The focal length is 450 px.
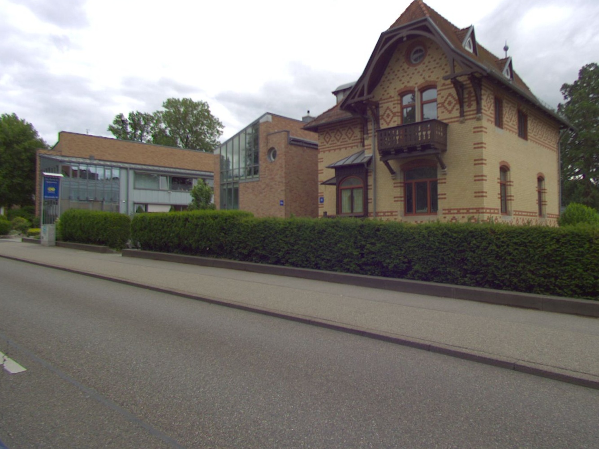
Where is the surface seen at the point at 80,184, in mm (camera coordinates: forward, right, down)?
(41116, -19401, -3516)

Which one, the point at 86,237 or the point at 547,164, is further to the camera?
the point at 547,164

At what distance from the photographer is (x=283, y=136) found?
1067 inches

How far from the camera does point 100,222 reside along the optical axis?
20.1m

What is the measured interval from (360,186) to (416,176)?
2.88m

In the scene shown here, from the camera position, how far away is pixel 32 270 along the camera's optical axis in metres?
14.0

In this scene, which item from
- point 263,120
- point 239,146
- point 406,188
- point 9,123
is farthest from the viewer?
point 9,123

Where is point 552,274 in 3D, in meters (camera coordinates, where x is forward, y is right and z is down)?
(7.56, 4.43, 0.86)

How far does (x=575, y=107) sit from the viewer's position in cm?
5435

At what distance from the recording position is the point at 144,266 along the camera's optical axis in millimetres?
14478

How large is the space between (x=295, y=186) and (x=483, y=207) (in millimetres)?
13037

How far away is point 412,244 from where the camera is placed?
9.34 metres

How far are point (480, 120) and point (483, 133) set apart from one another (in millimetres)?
511

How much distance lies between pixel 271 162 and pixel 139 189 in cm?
2166

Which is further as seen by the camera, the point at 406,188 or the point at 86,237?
the point at 86,237

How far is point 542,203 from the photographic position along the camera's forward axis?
2250 centimetres

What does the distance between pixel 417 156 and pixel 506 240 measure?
10601 mm

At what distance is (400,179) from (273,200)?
10.1 meters

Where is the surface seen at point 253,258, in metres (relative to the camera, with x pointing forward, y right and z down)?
(13.34, -1.34, 0.98)

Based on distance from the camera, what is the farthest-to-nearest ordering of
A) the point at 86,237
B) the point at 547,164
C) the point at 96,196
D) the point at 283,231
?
the point at 96,196 > the point at 547,164 > the point at 86,237 > the point at 283,231

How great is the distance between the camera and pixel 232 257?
46.5ft

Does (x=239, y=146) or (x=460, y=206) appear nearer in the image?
(x=460, y=206)

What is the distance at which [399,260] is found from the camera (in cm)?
952
